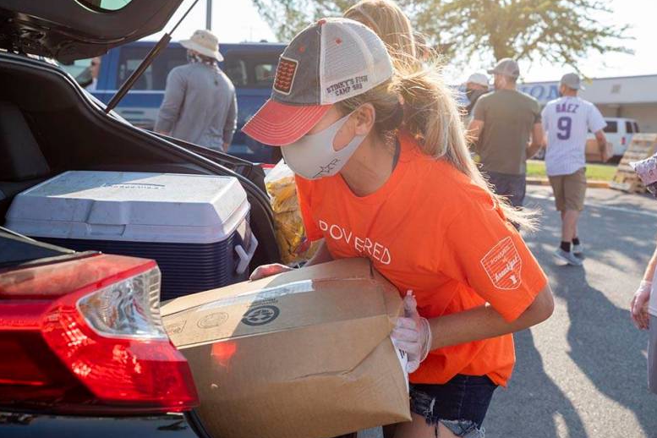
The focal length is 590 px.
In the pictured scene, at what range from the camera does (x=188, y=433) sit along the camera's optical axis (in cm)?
99

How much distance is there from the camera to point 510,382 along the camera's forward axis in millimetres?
3631

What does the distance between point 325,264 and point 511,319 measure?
534 millimetres

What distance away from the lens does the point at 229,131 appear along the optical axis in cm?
587

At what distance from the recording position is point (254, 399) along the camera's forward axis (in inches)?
47.4

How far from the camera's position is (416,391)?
5.61 feet

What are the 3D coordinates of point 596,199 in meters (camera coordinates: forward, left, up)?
(12.21, -5.64, 0.40)

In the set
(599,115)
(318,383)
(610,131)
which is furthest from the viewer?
(610,131)

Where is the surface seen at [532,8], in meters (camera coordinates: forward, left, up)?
(19.19, -6.76, 6.99)

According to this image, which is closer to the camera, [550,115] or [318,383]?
[318,383]

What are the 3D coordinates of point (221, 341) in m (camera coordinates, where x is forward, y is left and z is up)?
(1.24, 0.22, -0.25)

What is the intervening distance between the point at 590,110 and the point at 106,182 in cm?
567

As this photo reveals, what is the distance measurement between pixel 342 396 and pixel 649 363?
1.74 meters

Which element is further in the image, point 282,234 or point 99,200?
point 282,234

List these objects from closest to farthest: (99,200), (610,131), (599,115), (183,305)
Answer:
1. (183,305)
2. (99,200)
3. (599,115)
4. (610,131)

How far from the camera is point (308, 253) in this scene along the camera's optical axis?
8.60ft

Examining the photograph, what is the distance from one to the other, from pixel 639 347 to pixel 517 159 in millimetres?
2254

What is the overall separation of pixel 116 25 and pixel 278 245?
1.21 metres

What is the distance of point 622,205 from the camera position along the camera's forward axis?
11214 millimetres

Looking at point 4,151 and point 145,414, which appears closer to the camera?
point 145,414

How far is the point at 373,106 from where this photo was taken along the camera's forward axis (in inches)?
60.2

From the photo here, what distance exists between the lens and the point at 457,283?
166cm

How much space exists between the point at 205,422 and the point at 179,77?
14.6ft
